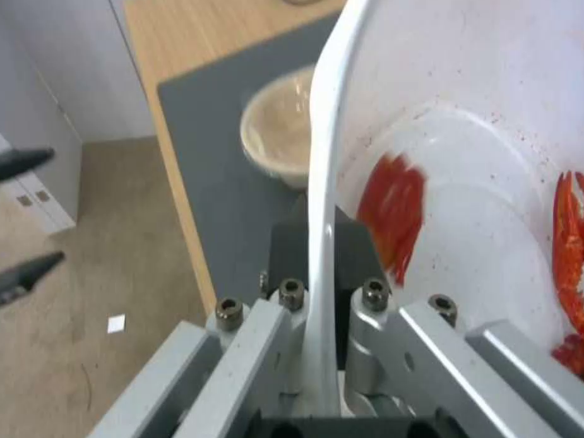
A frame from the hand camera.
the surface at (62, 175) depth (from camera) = 135.6 cm
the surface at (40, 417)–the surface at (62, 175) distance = 74.8 cm
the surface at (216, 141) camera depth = 49.3 cm
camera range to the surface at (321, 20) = 64.8 cm
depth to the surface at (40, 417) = 103.9 cm
